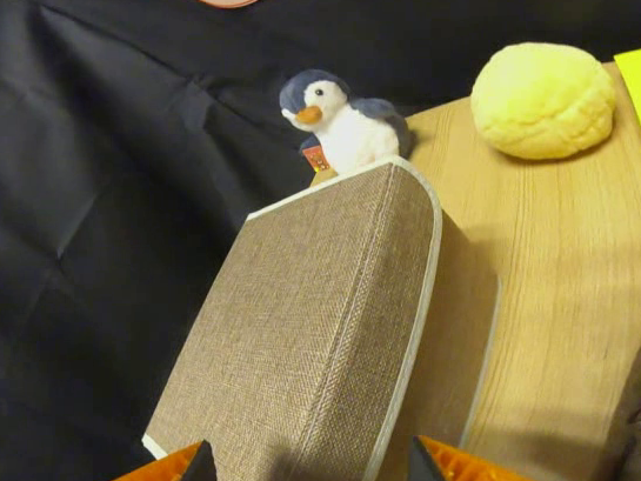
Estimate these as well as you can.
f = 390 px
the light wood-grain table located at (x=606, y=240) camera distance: 0.269 m
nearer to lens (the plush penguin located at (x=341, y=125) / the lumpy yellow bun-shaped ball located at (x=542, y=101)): the lumpy yellow bun-shaped ball
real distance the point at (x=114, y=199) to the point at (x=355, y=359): 0.815 m
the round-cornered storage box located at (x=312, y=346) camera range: 0.189 m
